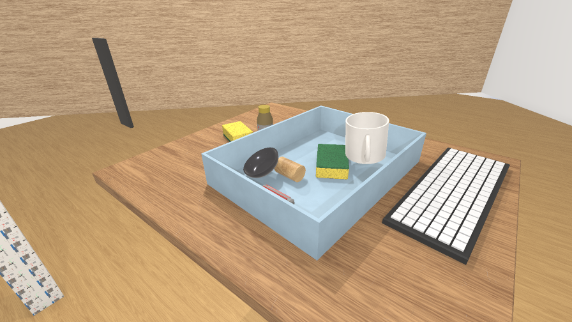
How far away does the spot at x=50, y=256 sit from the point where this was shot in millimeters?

roughly 1607 mm

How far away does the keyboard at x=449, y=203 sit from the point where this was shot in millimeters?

roughly 491 mm

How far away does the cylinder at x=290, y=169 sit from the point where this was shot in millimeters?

roughly 569 mm

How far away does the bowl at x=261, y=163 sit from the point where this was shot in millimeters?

roughly 617 mm

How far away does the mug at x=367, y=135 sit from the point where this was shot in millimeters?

roughly 535 mm

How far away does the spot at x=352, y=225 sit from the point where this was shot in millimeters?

roughly 466 mm

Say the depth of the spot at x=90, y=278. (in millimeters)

roughly 1469 mm

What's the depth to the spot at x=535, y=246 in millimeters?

roughly 1608 mm

